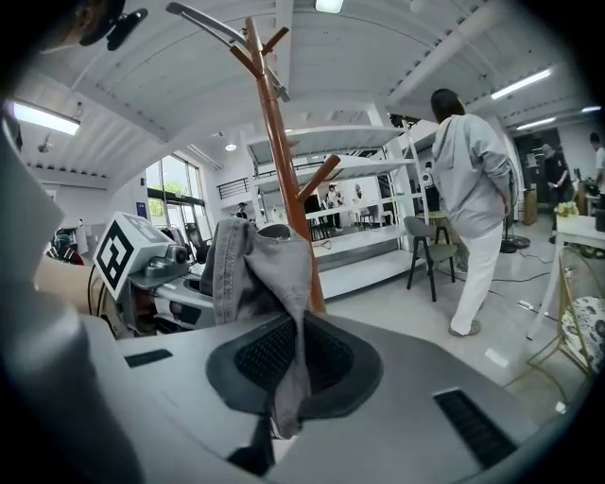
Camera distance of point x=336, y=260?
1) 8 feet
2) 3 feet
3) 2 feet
1
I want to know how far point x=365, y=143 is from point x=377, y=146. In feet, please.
1 foot.
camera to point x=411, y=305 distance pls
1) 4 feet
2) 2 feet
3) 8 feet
1
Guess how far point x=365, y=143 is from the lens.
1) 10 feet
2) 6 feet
2
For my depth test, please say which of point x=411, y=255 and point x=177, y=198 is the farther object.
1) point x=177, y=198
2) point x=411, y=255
1
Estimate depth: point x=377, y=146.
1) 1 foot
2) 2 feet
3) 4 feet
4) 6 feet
4
